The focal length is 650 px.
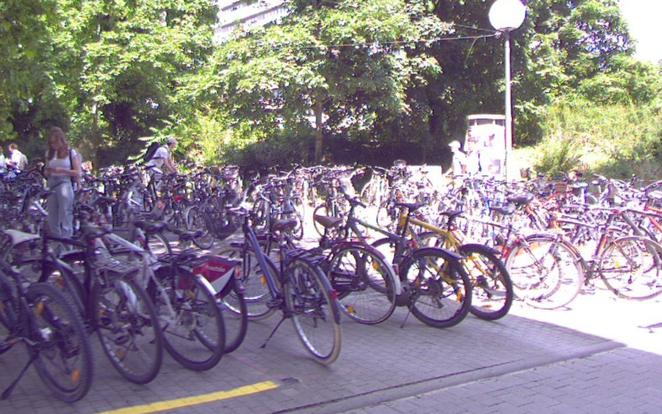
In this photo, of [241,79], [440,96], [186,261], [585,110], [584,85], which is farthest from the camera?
[584,85]

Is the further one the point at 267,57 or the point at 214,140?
the point at 214,140

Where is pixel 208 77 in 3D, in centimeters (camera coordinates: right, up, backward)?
(-353, 361, -1840)

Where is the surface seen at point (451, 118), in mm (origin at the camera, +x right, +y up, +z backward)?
(4253, 3043, -23898)

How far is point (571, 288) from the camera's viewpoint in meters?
7.57

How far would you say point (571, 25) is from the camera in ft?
105

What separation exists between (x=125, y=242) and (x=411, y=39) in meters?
16.3

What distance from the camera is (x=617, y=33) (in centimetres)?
3505

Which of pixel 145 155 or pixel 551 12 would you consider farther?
pixel 551 12

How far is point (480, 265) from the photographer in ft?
23.2

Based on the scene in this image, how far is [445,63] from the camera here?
22.3 m

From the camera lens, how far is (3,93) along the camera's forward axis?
989cm

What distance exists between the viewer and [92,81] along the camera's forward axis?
21061 millimetres

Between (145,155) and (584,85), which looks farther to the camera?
(584,85)

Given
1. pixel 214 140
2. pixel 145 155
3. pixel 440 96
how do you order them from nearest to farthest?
pixel 145 155 → pixel 440 96 → pixel 214 140

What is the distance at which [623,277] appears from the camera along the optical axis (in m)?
8.32

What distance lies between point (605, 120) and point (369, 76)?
1395 cm

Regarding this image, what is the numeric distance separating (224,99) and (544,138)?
37.0ft

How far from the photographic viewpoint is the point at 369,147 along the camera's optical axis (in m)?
25.2

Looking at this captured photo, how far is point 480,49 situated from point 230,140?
411 inches

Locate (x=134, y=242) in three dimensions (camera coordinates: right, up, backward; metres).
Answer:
(-1.34, -0.24, -4.36)

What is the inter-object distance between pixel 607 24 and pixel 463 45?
1158 centimetres

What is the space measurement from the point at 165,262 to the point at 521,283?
161 inches
